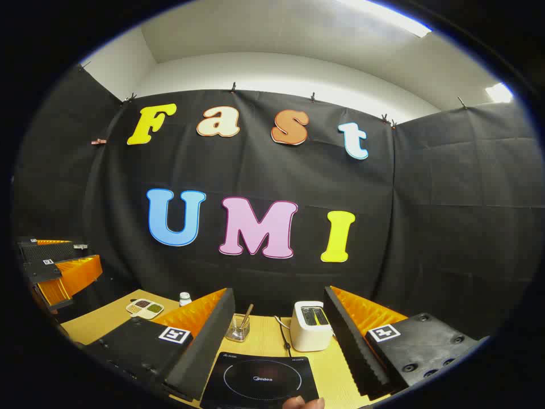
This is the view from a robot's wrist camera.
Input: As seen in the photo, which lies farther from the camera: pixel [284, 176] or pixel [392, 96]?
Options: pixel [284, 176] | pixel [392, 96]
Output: pixel [392, 96]
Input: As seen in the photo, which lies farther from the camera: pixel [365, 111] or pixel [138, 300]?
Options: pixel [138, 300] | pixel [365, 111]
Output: pixel [365, 111]
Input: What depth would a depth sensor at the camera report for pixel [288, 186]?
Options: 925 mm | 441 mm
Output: 925 mm
